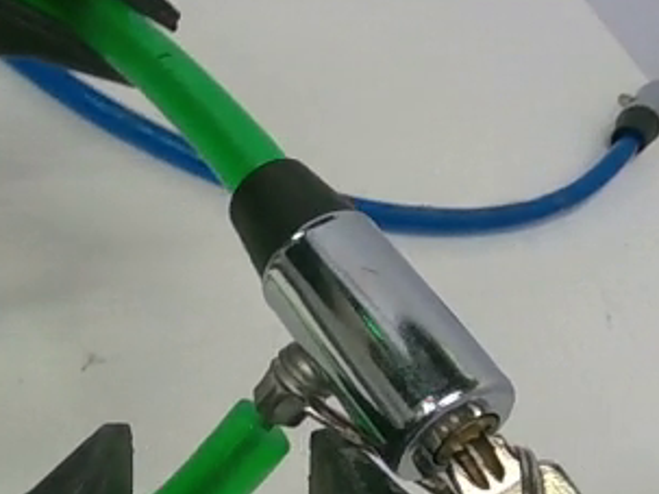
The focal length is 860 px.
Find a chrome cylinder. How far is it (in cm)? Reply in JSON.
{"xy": [412, 375], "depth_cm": 12.1}
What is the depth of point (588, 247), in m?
0.429
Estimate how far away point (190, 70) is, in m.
0.169
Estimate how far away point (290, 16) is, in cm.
44.4
